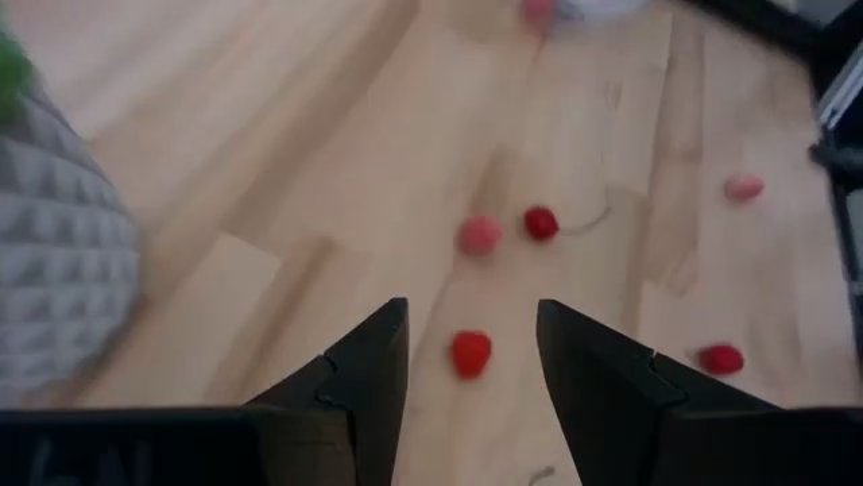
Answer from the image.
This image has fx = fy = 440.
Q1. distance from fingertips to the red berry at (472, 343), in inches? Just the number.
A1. 5.8

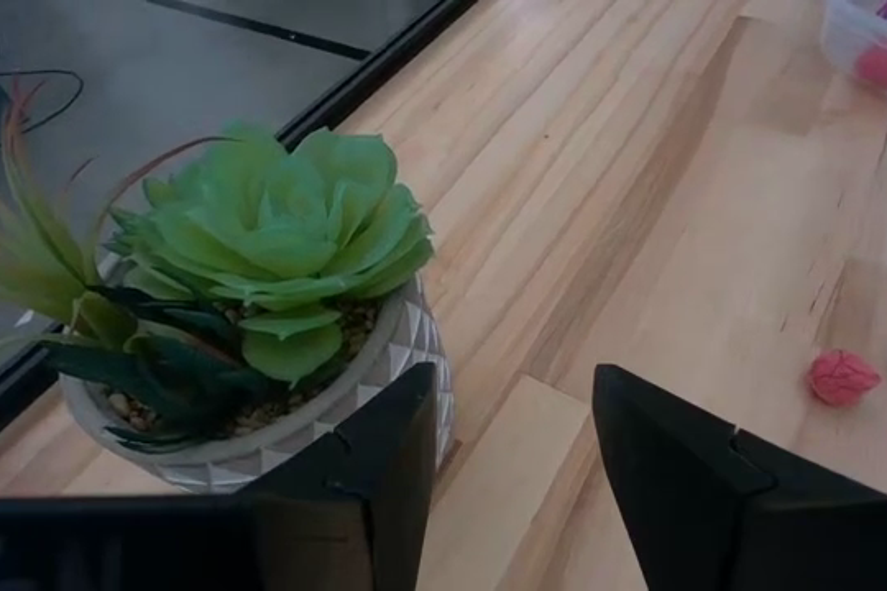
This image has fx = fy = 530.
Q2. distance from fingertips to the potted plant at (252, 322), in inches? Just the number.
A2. 3.2

